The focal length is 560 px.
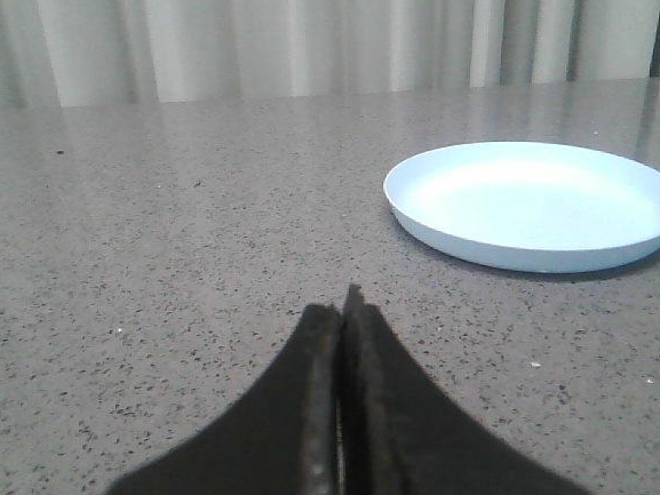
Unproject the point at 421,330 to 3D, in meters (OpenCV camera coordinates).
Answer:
(0.042, 0.039, 0.262)

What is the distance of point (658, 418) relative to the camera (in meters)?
0.207

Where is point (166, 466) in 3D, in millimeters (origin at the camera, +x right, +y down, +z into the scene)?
(-18, 24, 63)

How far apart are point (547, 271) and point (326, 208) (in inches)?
6.18

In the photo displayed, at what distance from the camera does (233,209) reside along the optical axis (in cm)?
39.8

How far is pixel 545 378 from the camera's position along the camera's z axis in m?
0.229

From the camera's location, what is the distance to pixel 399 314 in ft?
0.898

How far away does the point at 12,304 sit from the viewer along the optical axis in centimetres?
30.1

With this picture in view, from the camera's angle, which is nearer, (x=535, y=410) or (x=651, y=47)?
(x=535, y=410)

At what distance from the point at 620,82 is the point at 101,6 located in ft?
2.171

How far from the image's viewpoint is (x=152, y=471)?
63mm

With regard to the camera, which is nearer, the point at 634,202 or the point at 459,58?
the point at 634,202

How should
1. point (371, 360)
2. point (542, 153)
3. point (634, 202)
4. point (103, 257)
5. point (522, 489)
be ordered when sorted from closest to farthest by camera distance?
point (522, 489)
point (371, 360)
point (103, 257)
point (634, 202)
point (542, 153)

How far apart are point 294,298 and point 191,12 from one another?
1.731ft

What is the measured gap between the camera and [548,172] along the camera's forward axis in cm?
42.3

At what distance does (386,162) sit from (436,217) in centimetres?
12.0

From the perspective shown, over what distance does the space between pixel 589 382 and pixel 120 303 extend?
22.4cm

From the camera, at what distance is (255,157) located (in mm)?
506

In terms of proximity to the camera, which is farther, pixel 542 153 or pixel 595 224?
pixel 542 153

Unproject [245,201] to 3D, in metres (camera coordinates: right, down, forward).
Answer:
(-0.062, -0.034, 0.410)

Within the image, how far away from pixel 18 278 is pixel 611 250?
323 millimetres

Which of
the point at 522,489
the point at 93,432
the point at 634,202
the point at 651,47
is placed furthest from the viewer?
the point at 651,47

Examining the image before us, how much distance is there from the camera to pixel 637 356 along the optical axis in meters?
0.238
